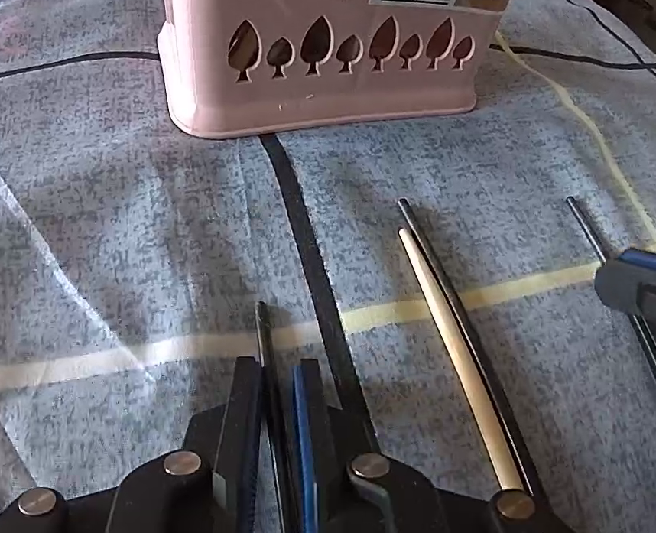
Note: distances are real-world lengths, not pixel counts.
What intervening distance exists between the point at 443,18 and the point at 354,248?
0.337ft

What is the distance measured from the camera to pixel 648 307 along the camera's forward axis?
13.9cm

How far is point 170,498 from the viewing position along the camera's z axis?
0.230 ft

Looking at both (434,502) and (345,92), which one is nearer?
(434,502)

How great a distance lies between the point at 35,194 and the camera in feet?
0.470

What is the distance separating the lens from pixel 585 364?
0.479 feet

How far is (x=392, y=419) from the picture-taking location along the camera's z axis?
126mm

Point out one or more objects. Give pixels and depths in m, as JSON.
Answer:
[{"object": "black chopstick", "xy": [494, 388], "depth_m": 0.135}, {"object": "blue-grey checked cloth", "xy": [20, 214], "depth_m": 0.138}, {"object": "pale chopstick", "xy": [455, 359], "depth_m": 0.138}, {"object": "pink divided chopstick basket", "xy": [332, 21], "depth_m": 0.155}]

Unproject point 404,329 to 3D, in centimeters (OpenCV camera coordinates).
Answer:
(2.4, 1.9, 14.2)

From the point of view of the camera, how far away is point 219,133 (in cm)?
17.5

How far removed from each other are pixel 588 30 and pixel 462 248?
29.8cm

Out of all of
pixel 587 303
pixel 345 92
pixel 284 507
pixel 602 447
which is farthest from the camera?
pixel 345 92

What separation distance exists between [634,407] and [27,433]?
19.6 centimetres

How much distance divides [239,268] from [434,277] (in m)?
0.063

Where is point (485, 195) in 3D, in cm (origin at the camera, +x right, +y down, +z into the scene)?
(6.3, -2.8, 18.0)

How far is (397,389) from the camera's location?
5.16 inches

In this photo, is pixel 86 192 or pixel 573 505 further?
pixel 86 192

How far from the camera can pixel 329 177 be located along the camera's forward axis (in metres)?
0.170
